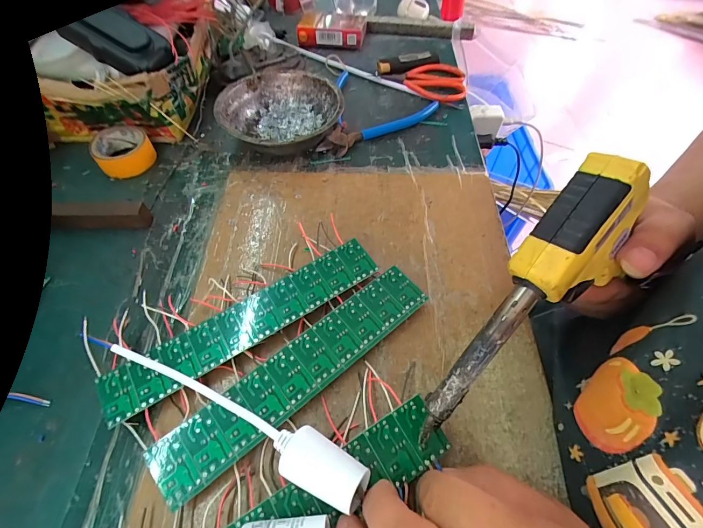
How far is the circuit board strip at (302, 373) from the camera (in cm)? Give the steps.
Endpoints: (156, 484), (418, 286)
Actual size ≈ 22.4 cm
Size in pixels = √((418 - 156)² + (484 - 286)²) = 328 px
Focal length ≈ 350 px
Depth = focal length · actual size / size in pixels = 350 · 22.4 / 328 = 23.9 cm
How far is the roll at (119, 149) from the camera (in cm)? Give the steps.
Endpoints: (89, 152), (156, 152)
Actual size ≈ 6.8 cm
Size in pixels = 156 - 89 = 67 px
Depth = focal length · actual size / size in pixels = 350 · 6.8 / 67 = 35.5 cm
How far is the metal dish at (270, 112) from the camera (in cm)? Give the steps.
Endpoints: (212, 111), (343, 111)
Actual size ≈ 13.7 cm
Size in pixels = 343 - 212 = 131 px
Depth = focal length · actual size / size in pixels = 350 · 13.7 / 131 = 36.6 cm
